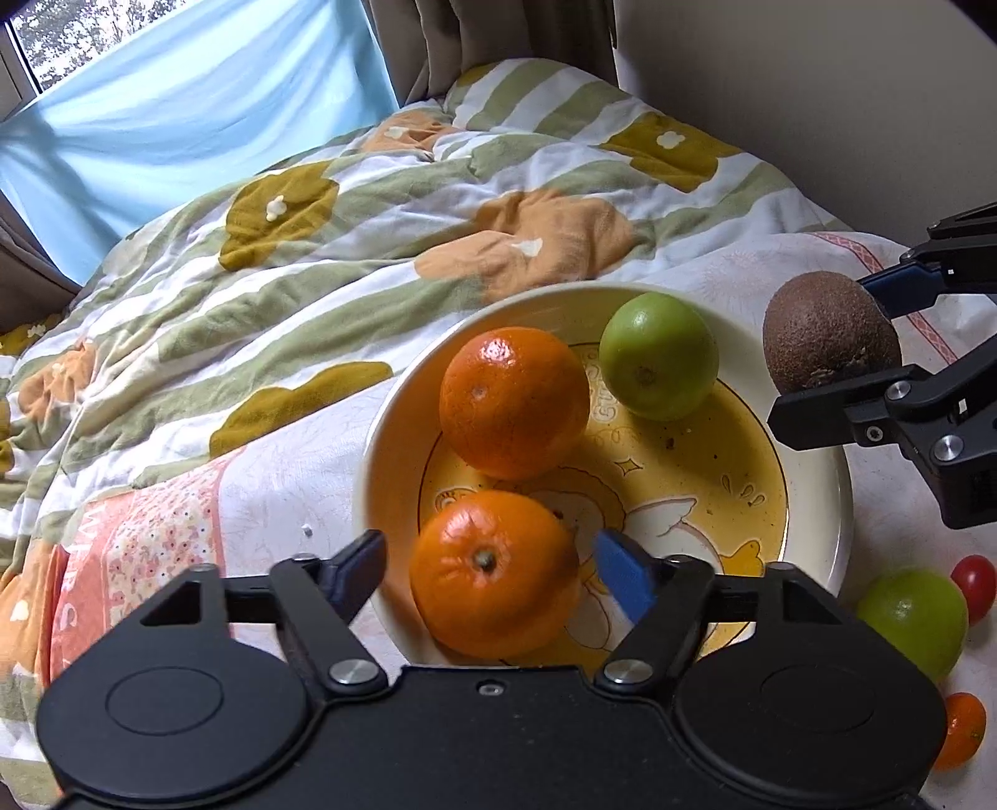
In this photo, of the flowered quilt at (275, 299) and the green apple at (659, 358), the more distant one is the flowered quilt.
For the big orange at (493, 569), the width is 2.2 inches.
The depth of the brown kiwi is 4.1 inches.
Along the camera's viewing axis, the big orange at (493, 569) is 5.4 inches out.
